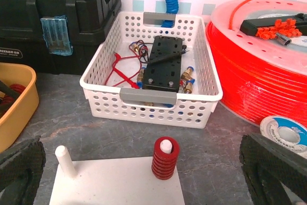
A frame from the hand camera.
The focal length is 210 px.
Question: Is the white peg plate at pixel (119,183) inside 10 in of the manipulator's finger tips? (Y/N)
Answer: Y

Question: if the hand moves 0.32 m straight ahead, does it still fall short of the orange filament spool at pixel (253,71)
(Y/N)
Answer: N

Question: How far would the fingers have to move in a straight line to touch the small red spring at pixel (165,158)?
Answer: 15.1 cm

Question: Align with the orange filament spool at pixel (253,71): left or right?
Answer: Right

